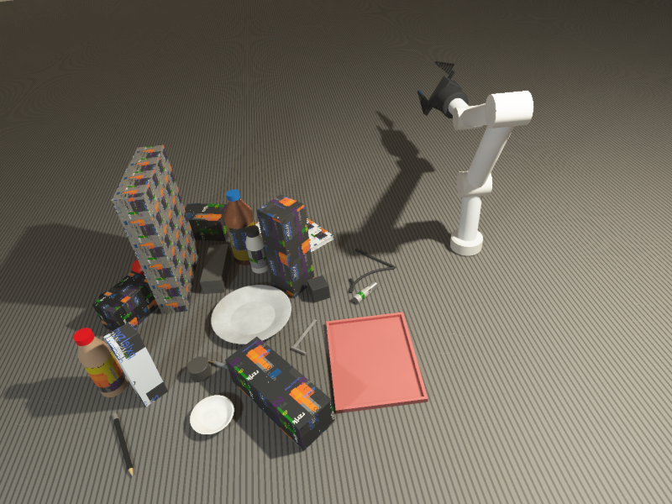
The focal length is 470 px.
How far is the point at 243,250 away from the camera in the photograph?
44.31 inches

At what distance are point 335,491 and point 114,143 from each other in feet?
5.044

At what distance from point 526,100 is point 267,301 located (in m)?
0.645

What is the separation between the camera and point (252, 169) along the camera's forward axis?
60.17 inches

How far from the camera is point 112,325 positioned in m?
0.997

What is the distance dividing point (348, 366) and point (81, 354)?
0.473 metres

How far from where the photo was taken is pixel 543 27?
2503 mm

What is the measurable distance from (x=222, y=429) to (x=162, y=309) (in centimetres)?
33.9

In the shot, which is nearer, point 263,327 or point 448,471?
point 448,471

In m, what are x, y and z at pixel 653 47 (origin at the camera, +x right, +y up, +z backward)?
(1.441, 0.929, -2.141)

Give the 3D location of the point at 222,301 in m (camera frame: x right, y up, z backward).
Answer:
(-0.250, -0.108, -1.036)

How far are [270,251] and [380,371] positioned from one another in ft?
1.118

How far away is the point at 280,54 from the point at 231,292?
1812mm

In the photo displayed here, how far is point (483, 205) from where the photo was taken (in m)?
1.278

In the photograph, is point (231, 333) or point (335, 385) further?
point (231, 333)

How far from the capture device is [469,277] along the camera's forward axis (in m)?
1.064

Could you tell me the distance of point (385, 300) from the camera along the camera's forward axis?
1028 mm

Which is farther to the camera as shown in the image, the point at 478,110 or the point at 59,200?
the point at 59,200

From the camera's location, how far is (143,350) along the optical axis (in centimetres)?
80.2

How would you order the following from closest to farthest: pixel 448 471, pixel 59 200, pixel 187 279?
pixel 448 471
pixel 187 279
pixel 59 200

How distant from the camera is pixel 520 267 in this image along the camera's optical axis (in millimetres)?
1077

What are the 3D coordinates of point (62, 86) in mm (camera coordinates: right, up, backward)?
(-1349, 818, -2325)

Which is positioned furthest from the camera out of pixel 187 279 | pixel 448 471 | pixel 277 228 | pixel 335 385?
pixel 187 279
